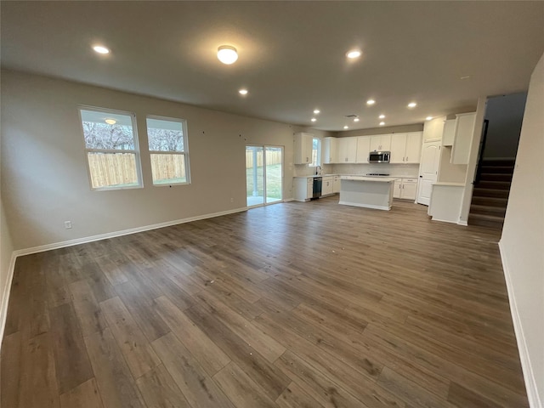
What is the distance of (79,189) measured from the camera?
3.86m

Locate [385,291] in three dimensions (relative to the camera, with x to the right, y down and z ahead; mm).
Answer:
(1281, 983, 2473)

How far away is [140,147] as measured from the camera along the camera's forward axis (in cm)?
450

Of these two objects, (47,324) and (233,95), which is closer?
(47,324)

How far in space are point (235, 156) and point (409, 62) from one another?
4.45 metres

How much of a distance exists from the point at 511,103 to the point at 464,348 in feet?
29.0

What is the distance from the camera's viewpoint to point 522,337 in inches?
67.9

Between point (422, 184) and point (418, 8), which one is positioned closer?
point (418, 8)

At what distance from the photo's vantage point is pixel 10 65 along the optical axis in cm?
294

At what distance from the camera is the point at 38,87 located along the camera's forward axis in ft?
11.0

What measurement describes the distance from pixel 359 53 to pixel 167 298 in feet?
11.6

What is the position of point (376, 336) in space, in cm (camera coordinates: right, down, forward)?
(87, 111, 184)

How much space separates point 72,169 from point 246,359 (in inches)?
167

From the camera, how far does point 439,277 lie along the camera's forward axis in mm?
2754

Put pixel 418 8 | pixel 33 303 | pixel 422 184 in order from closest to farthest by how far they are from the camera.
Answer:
pixel 418 8
pixel 33 303
pixel 422 184

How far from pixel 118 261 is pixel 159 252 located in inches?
21.4

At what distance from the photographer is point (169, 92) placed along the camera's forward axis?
13.5ft

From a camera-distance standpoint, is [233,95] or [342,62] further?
[233,95]

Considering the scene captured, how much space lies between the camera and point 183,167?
17.4 feet

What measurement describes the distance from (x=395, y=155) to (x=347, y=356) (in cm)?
811

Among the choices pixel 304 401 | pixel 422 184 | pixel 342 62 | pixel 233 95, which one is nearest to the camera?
pixel 304 401

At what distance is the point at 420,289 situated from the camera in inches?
98.5

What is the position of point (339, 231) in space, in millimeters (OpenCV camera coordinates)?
(1412, 577, 4578)
